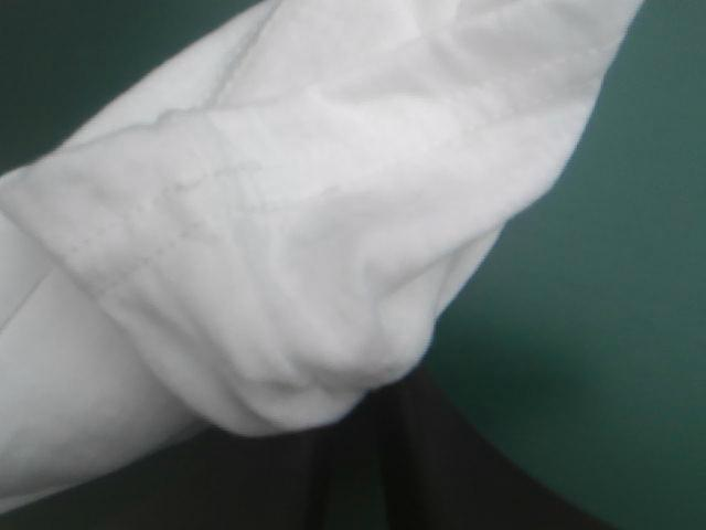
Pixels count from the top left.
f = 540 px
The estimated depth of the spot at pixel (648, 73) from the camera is 0.109 m.
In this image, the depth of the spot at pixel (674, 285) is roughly 0.113 m.
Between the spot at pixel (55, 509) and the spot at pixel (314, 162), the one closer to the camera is the spot at pixel (314, 162).
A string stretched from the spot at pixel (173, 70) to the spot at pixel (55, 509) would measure 0.099 m.
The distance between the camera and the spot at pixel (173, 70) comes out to 0.107 m.
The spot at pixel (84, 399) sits 0.103 m from the camera.
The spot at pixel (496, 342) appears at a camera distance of 0.115 m.
